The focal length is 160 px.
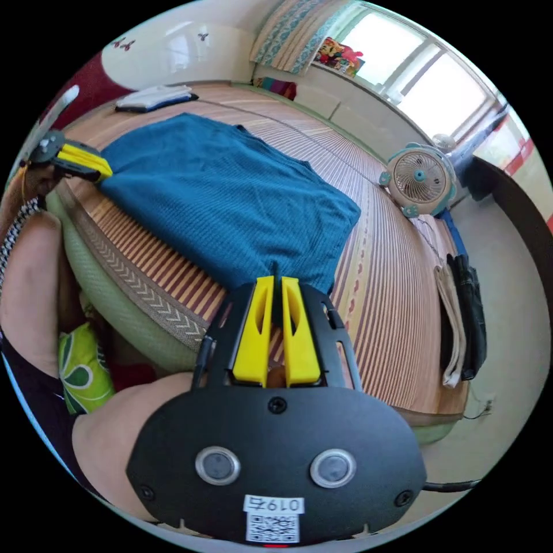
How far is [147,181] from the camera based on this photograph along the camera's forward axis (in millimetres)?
214

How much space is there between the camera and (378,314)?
12.06 inches

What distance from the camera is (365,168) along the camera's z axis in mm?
764

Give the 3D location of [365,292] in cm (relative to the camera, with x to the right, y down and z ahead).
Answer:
(18.8, 2.9, 32.0)

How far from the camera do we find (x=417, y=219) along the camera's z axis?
80.0 cm

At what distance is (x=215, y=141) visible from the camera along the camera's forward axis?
1.107 ft

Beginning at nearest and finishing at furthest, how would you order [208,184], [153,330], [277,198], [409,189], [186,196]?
1. [153,330]
2. [186,196]
3. [208,184]
4. [277,198]
5. [409,189]

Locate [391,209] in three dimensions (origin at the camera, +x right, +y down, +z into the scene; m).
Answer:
(0.534, -0.327, 0.608)

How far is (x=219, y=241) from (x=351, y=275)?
0.27 metres

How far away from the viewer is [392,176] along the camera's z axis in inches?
25.72

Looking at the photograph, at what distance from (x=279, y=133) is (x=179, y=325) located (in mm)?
766

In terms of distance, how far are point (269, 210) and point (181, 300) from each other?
0.23m

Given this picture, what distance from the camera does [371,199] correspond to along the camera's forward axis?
0.55 m

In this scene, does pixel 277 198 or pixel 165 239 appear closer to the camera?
pixel 165 239

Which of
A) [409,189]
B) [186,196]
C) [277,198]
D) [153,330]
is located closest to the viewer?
[153,330]

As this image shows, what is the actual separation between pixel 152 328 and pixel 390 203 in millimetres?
983

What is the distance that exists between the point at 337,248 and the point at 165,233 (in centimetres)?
31.1

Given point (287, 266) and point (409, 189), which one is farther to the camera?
point (409, 189)

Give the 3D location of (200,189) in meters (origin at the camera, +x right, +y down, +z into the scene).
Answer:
(-0.150, -0.173, 0.262)

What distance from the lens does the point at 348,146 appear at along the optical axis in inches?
35.62

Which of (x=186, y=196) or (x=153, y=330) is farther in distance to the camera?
(x=186, y=196)

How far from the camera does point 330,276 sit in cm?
26.6

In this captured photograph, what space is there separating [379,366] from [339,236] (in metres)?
0.28
